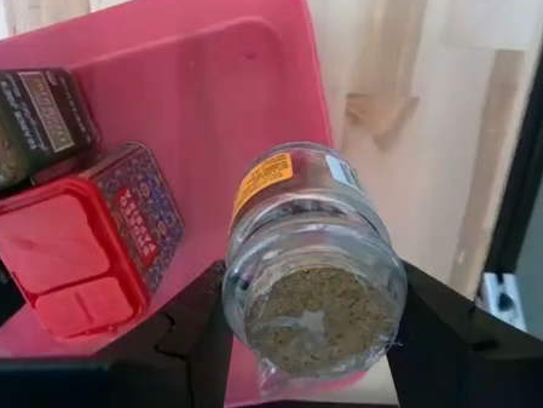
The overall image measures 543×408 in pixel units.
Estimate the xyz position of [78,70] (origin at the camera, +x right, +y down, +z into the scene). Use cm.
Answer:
(-10.2, -7.0, 20.3)

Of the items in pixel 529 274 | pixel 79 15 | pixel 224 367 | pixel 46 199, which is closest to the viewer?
pixel 224 367

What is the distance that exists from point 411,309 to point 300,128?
14.8cm

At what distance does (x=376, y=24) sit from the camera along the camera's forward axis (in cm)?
19.7

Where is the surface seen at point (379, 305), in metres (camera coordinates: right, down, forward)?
(0.021, 0.020, 0.075)

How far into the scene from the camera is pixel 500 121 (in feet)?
0.698

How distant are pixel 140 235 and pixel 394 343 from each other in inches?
4.76

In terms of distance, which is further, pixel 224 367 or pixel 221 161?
pixel 221 161

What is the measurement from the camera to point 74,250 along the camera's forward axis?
0.482 feet

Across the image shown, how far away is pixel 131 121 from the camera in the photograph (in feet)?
0.696

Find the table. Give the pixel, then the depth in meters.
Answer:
[406,82], 0.206 meters

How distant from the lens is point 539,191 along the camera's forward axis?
8.97 inches

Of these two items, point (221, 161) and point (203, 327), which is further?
point (221, 161)

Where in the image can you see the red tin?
[82,246]

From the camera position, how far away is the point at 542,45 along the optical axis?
20.0 centimetres

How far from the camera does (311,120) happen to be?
0.212m

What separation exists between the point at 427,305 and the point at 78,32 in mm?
207

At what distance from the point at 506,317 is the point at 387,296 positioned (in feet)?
0.677

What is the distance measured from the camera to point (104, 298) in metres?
0.154

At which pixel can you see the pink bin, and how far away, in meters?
[237,93], 0.207 meters

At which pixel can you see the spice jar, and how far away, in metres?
(313, 275), 0.072 metres
